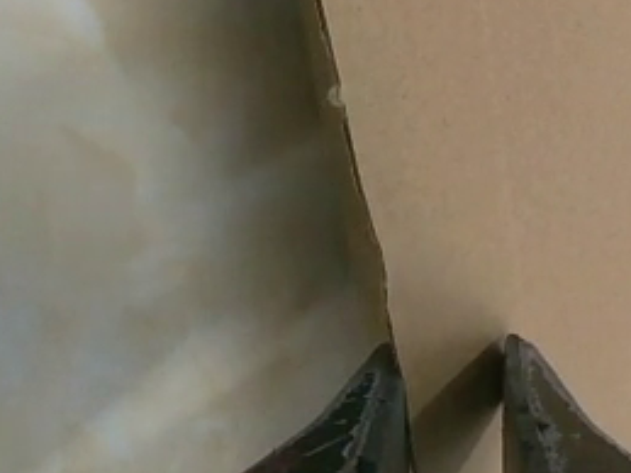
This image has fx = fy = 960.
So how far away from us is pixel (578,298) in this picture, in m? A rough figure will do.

0.17 m

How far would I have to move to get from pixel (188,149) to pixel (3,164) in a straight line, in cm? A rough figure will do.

3 cm

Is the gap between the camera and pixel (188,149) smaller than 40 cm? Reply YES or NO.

YES

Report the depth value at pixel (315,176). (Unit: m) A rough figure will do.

0.18 m

